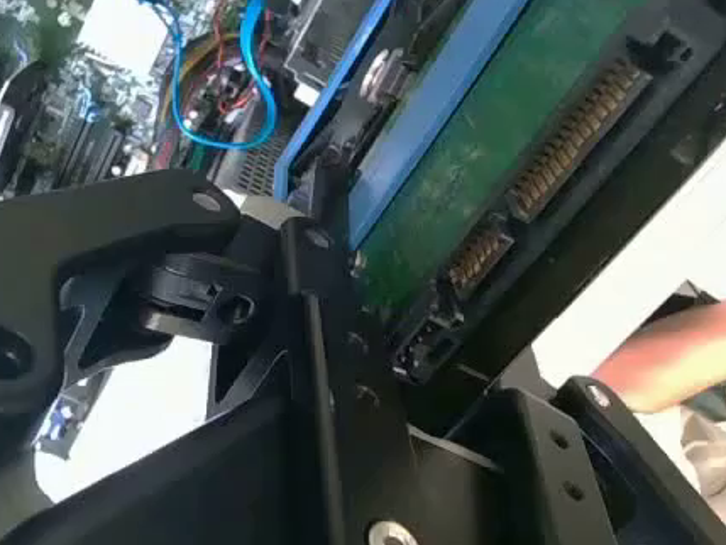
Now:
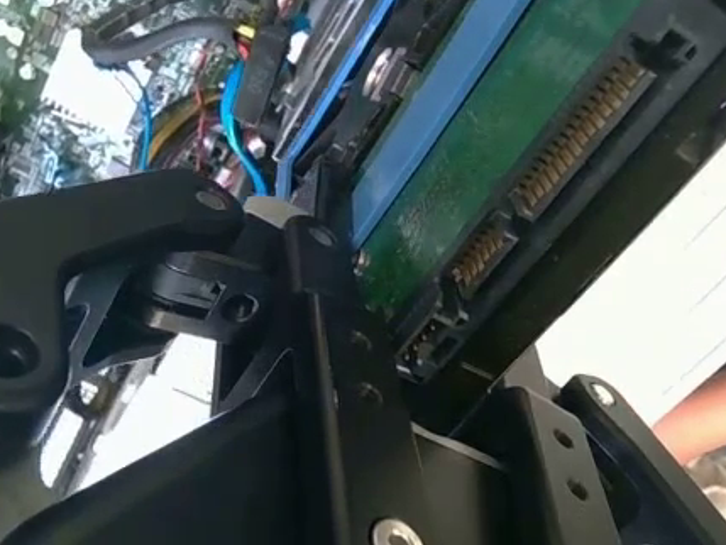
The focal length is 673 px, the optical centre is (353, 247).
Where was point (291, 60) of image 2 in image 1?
[295, 1]
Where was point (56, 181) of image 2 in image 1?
[89, 117]
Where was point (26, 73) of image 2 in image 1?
[63, 20]
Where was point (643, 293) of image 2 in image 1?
hidden
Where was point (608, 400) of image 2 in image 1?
on the gripper
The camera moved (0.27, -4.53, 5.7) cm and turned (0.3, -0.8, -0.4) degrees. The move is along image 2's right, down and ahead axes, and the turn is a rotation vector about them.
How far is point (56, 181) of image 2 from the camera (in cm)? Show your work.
In image 1: (89, 117)
Lens distortion: small
With the camera's turn undone = (89, 117) rotated by (-0.3, 0.8, 0.4) degrees = (101, 120)
Parallax in y = 120 - 181 = -61 px
Pixels from centre = 120 - 247 = -127 px
Depth = (focal length × move down - pixels from centre × move ahead) / parallax = (673 × (-4.53) - (-127) × 5.7) / (-61) = (-3048.69 - (-723.9)) / (-61) = -2324.79 / (-61) = 38.1 cm
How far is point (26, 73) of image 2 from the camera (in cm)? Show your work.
In image 1: (63, 20)
Lens distortion: small
With the camera's turn undone = (63, 20) rotated by (-0.3, 0.8, 0.4) degrees = (76, 23)
Parallax in x = 76 - 26 = 50 px
Pixels from centre = 76 - 353 = -277 px
Depth = (focal length × move right - pixels from centre × move ahead) / parallax = (673 × 0.27 - (-277) × 5.7) / 50 = (181.71 - (-1578.9)) / 50 = 1760.61 / 50 = 35.2 cm
